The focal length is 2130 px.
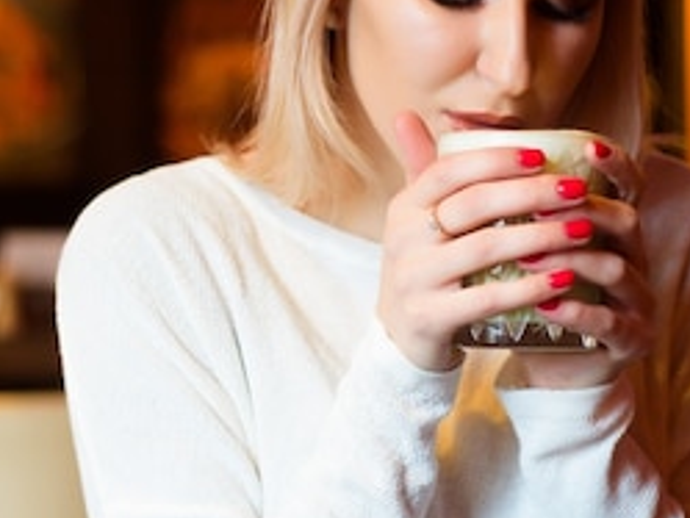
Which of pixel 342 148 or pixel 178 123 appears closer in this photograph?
pixel 342 148

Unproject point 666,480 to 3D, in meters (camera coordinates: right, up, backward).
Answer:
(0.24, -0.17, -1.63)

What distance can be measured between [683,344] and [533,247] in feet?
1.69

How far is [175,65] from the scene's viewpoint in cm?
655

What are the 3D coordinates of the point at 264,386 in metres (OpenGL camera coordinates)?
(-0.06, -0.09, -1.50)

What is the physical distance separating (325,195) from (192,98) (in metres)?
5.02

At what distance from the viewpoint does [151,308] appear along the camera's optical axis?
150cm

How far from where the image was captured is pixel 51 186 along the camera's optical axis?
6247 mm

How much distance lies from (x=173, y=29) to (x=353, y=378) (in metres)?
5.33

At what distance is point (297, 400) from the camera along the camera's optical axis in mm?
1501

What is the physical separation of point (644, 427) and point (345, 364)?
25 centimetres

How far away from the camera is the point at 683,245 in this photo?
66.6 inches

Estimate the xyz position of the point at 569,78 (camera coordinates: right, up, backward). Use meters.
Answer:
(0.16, 0.13, -1.54)

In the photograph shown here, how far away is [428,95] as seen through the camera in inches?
59.6

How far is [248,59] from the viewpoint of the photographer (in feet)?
22.0

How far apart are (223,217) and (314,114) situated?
10cm

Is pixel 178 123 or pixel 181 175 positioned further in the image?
pixel 178 123

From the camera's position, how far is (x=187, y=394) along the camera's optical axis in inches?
57.7

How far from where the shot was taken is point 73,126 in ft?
20.7

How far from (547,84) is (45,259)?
3.02 meters

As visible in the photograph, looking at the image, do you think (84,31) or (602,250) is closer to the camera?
(602,250)

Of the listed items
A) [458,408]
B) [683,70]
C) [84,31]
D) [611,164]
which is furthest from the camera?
[683,70]

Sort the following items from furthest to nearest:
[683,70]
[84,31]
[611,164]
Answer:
[683,70] > [84,31] > [611,164]
